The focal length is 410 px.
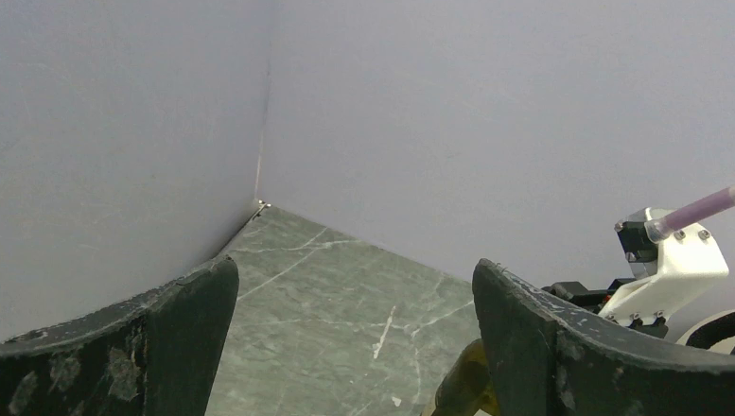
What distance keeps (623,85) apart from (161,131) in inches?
22.19

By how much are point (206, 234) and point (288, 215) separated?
163mm

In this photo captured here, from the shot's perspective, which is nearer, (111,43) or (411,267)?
(111,43)

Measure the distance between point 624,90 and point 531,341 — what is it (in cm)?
54.5

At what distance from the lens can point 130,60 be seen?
0.37m

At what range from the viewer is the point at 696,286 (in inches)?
8.83

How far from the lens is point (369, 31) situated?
1.910 feet

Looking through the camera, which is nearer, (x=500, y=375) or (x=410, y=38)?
(x=500, y=375)

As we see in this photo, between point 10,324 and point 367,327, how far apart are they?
1.334 feet

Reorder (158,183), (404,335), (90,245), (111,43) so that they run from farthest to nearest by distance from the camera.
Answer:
(404,335) > (158,183) > (90,245) > (111,43)

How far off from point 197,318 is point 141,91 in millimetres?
367

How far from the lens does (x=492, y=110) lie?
0.58 m

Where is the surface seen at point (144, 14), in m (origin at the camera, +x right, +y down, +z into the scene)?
(-0.201, -0.175, 0.370)

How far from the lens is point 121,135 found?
0.39 metres

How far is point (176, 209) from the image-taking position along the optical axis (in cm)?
53.4

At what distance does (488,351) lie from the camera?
12.9 centimetres

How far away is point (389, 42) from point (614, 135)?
335 millimetres

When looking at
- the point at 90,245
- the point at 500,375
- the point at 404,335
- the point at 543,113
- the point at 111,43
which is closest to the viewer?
the point at 500,375

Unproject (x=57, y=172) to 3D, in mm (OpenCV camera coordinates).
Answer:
(-257, -29, 338)

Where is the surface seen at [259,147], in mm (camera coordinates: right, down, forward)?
(-191, -106, 729)

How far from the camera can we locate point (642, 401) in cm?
5.9

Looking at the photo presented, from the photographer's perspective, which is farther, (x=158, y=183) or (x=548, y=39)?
(x=548, y=39)

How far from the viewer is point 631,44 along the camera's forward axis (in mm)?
495
